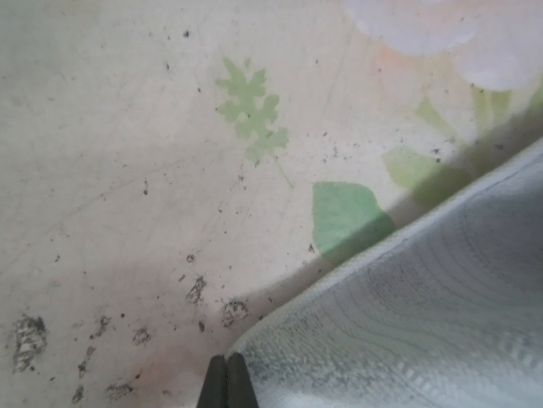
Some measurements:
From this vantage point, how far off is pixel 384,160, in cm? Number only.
12.0
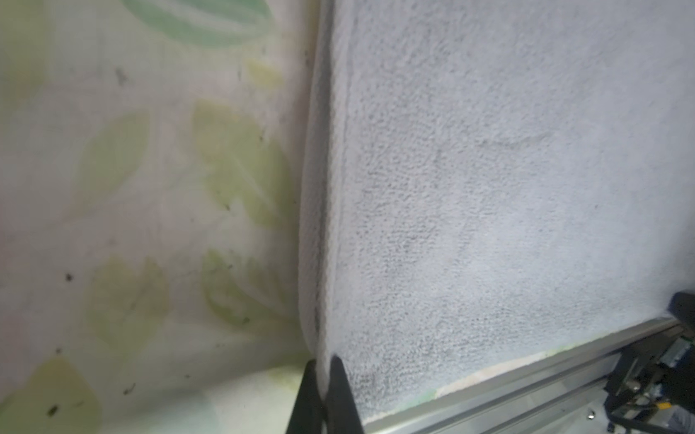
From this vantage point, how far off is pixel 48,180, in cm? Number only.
5.7
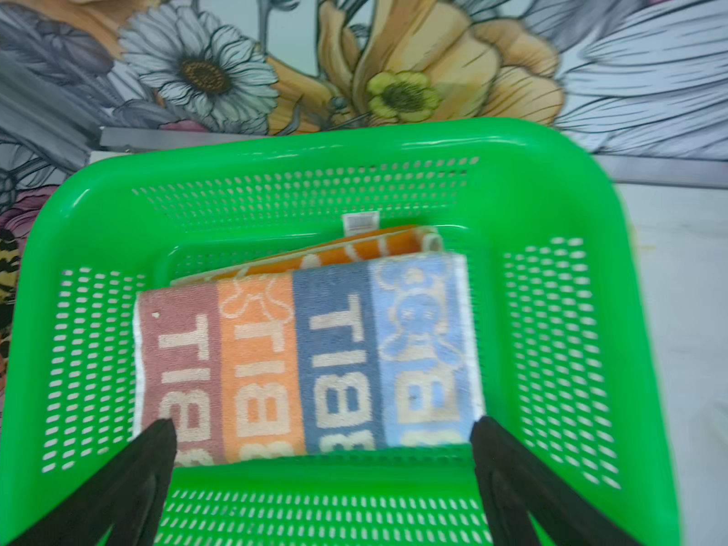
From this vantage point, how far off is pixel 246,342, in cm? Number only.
23.2
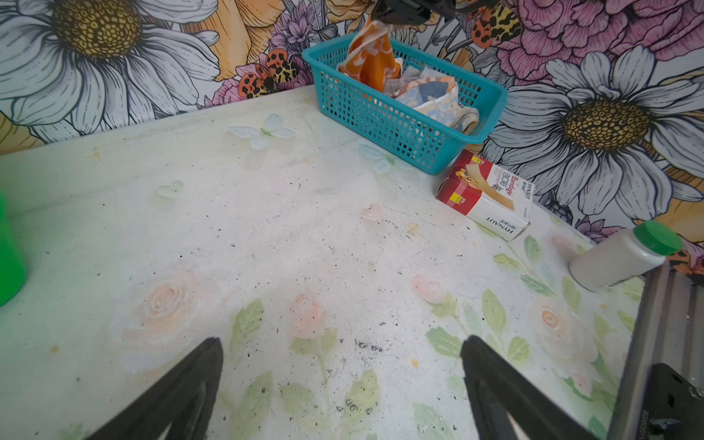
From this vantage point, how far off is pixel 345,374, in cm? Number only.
25.1
